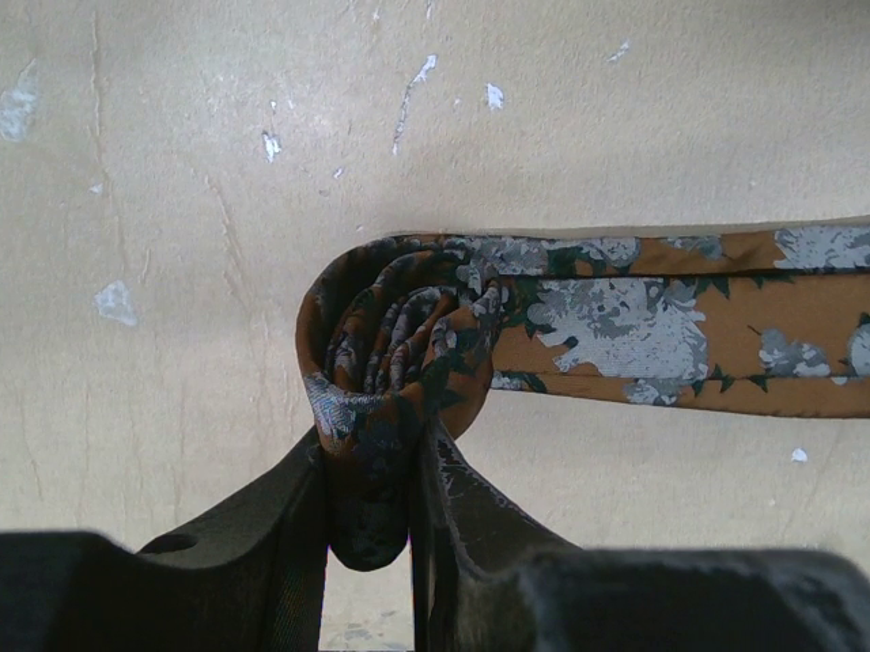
the fabric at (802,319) ahead of fingertips along the tool axis (cm)	4.0
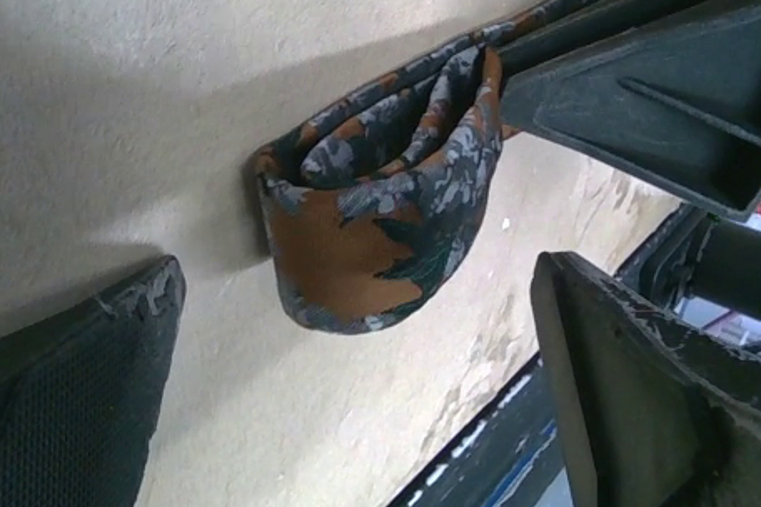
the fabric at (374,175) ahead of fingertips along the tool axis (cm)	1.3
